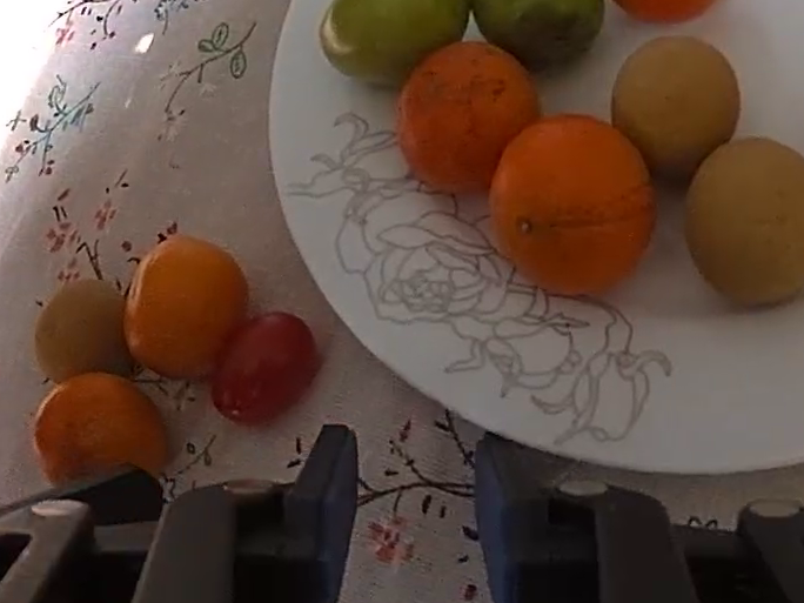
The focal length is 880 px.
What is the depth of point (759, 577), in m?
0.08
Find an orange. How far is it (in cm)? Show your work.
Pixel: (574, 198)
Edge pixels: (572, 115), (572, 293)
Apparent size = 293 - 115 = 178 px
True size ≈ 3.3 cm
Depth = focal length × true size / apparent size = 880 × 3.3 / 178 = 16.3 cm
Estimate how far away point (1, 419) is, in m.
0.23
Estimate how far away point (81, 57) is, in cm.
28.1
